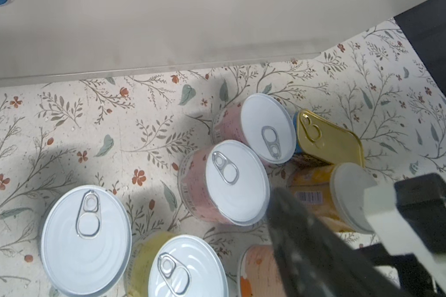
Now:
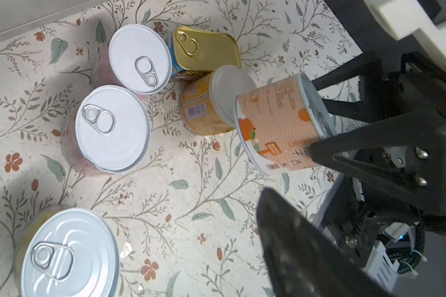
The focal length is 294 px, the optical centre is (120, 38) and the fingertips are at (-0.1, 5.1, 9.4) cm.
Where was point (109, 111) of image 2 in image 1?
[235, 165]
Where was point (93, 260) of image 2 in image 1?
[204, 292]
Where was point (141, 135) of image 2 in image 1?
[260, 198]
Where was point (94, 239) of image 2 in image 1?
[207, 273]
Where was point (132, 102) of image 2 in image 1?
[255, 165]
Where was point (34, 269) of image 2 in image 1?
[159, 274]
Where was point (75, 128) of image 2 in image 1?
[206, 169]
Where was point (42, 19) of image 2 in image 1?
[179, 66]
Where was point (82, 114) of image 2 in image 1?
[211, 158]
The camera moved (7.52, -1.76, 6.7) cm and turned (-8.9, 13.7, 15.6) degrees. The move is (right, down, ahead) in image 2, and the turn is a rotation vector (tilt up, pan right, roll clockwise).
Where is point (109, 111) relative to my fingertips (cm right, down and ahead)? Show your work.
Same point in image 1: (235, 165)
Lens distortion: small
Without the rotation = (235, 165) rotated by (8.9, -13.7, -15.6) degrees = (177, 85)
Disparity in x = 177 - 109 = 68 px
Pixels from centre = 177 - 120 = 57 px
Depth = (focal length * move right - pixels from centre * move ahead) / disparity = (294 * 7.52 - 57 * 6.7) / 68 = (2210.88 - 381.9) / 68 = 1828.98 / 68 = 26.9 cm
Right of the camera ≈ -1.0 cm
Down from the camera ≈ 6.3 cm
Offset = (right, down, depth) - fingertips = (-1.0, 6.3, 26.9) - (-0.1, 5.1, 9.4) = (-0.9, 1.2, 17.5) cm
Between the fingers? no
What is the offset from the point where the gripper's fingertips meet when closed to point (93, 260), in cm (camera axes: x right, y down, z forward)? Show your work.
Same point in image 1: (204, 292)
Lens distortion: small
Without the rotation = (204, 292) rotated by (8.9, -13.7, -15.6) degrees = (177, 193)
Disparity in x = 177 - 93 = 84 px
Pixels from centre = 177 - 120 = 57 px
Depth = (focal length * move right - pixels from centre * move ahead) / disparity = (294 * 7.52 - 57 * 6.7) / 84 = (2210.88 - 381.9) / 84 = 1828.98 / 84 = 21.8 cm
Right of the camera ≈ -2.0 cm
Down from the camera ≈ 15.4 cm
Offset = (right, down, depth) - fingertips = (-2.0, 15.4, 21.8) - (-0.1, 5.1, 9.4) = (-1.9, 10.3, 12.4) cm
Between the fingers? no
